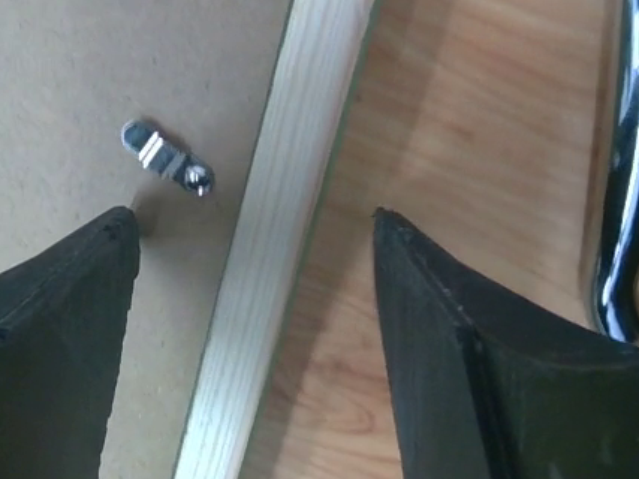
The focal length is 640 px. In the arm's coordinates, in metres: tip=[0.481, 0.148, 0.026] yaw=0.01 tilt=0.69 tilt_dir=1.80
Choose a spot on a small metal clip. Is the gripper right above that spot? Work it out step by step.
Small metal clip: at (163, 157)
Spot straight below the gripper: (253, 222)
Offset right in the image ≈ -0.021 m
Offset up in the image ≈ 0.015 m
Image right, in the arm's axes = (cos(yaw), sin(yaw)) = (cos(0.01), sin(0.01)) = (1.000, 0.010)
Image up, in the arm's axes = (-sin(yaw), cos(yaw)) = (-0.010, 1.000)
Move = offset right × image right + offset up × image up = -0.021 × (1.000, 0.010) + 0.015 × (-0.010, 1.000) = (-0.021, 0.015) m
Goal = tip + move = (0.481, 0.148) + (-0.021, 0.015) = (0.460, 0.163) m
Distance to move = √((-0.021)² + 0.015²) = 0.026 m
Lined up (within 0.02 m)? 0.026 ≥ 0.02, so no
